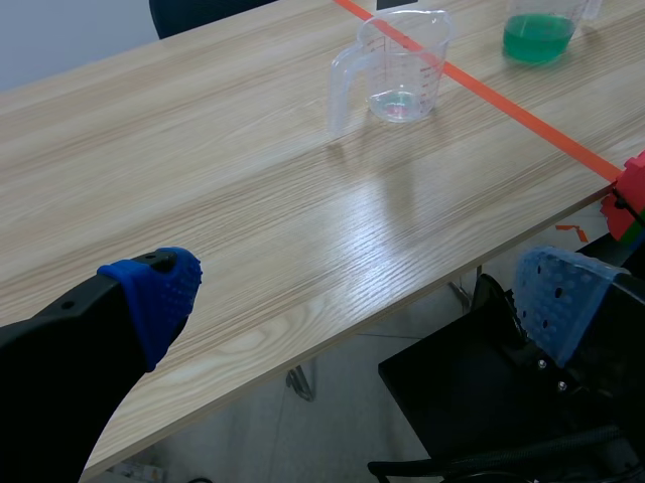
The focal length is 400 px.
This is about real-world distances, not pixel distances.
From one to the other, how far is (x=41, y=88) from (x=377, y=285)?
589 millimetres

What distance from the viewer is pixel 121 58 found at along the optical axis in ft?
1.979

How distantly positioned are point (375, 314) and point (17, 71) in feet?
2.558

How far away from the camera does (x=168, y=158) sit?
1.446ft

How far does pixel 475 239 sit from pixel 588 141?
6.90 inches

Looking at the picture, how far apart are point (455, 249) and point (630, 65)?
347 mm

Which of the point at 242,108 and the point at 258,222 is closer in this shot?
the point at 258,222

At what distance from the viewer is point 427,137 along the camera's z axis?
41.5 cm

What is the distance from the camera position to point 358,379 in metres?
1.001

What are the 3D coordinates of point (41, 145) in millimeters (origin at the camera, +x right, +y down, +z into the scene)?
(-351, -129, 484)

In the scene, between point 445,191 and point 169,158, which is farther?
point 169,158

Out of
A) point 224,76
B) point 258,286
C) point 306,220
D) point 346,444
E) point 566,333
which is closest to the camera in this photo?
point 566,333

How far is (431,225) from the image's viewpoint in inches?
13.53

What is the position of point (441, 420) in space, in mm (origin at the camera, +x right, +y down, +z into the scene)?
(136, 200, 461)

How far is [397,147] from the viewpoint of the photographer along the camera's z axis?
41.0cm

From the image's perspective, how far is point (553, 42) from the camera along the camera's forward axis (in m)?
0.455

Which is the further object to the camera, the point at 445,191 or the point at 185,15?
the point at 185,15

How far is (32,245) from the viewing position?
1.250ft

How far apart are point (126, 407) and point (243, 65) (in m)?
0.458

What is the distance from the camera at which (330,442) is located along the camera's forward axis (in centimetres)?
92.2

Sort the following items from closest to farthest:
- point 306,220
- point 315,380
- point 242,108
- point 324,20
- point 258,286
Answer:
point 258,286
point 306,220
point 242,108
point 324,20
point 315,380

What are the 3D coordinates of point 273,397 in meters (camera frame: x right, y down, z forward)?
(-0.132, 0.376, 0.997)

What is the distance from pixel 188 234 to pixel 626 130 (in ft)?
1.442
